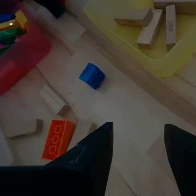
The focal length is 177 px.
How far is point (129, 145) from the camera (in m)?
0.26
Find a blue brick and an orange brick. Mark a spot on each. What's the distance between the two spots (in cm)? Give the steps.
Blue brick: at (91, 74), depth ≈ 28.6 cm
Orange brick: at (57, 140), depth ≈ 27.5 cm
Difference across the image ≈ 11.5 cm
Depth difference = 28.6 − 27.5 = 1.1 cm
Distance = √(difference across the image² + depth difference²) = √(11.5² + 1.1²) = 11.6 cm
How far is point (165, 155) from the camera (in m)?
0.23
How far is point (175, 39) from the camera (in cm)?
26.2
